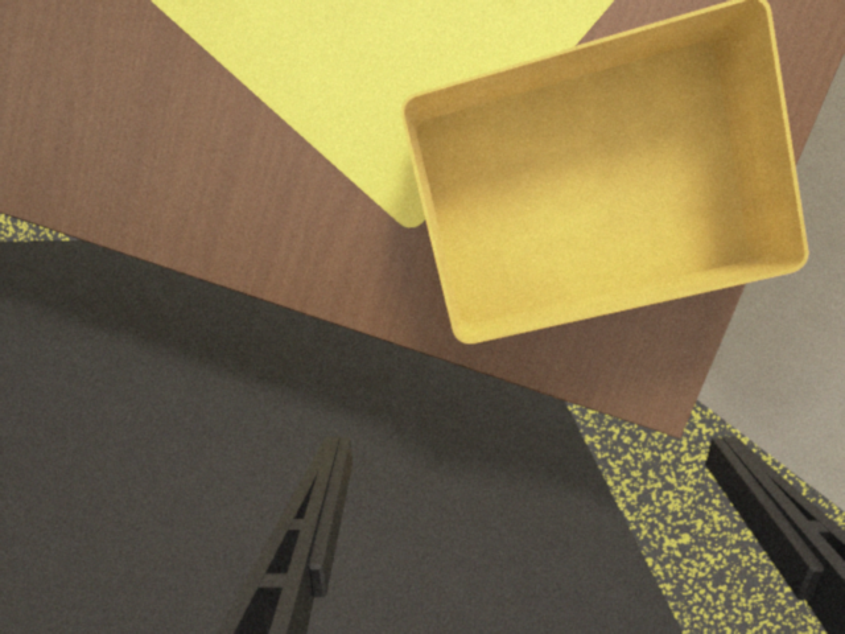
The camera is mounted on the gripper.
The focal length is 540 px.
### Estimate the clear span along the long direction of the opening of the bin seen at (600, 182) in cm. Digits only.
24.6

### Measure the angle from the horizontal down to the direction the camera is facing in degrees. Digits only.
79

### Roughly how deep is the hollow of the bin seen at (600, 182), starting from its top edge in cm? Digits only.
7.9

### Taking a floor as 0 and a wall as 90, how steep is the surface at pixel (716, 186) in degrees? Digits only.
0

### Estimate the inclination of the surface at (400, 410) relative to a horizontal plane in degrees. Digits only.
90

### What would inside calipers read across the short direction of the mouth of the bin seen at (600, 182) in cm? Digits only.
18.0

